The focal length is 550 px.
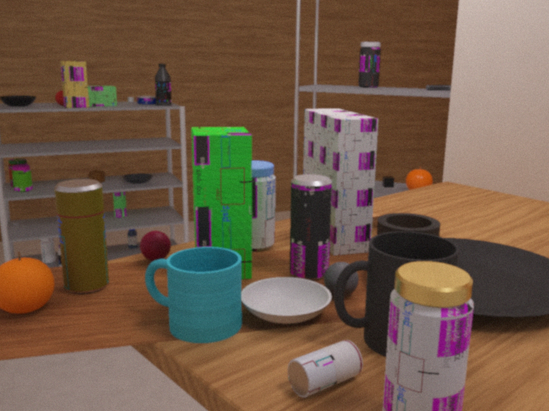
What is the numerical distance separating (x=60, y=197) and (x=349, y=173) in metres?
0.38

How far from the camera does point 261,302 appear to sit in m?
0.65

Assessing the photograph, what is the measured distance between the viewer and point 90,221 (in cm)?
66.0

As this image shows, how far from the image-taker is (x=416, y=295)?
38.2cm

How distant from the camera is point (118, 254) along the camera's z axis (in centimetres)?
254.4

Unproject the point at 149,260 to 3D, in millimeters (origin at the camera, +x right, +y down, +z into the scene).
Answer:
(-177, 79, 794)

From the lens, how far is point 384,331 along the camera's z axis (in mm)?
537

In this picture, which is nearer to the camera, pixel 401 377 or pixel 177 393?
pixel 401 377

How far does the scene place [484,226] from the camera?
96.8 centimetres

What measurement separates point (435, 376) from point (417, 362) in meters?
0.02

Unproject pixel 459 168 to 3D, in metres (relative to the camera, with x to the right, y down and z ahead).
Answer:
(0.440, -0.088, 1.291)

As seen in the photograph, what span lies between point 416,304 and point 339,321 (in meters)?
0.24

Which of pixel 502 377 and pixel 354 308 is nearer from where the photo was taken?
pixel 502 377

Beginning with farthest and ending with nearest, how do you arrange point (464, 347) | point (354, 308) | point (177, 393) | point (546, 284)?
1. point (177, 393)
2. point (546, 284)
3. point (354, 308)
4. point (464, 347)

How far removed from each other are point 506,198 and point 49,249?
1928 mm

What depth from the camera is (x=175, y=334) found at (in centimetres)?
57.9

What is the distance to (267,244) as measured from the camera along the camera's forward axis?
0.83 metres

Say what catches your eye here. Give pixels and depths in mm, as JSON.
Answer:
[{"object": "jar", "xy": [427, 340], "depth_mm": 383}, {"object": "battery", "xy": [324, 367], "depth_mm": 474}, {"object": "mug", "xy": [200, 294], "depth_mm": 554}, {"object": "ball", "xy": [155, 245], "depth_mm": 771}]
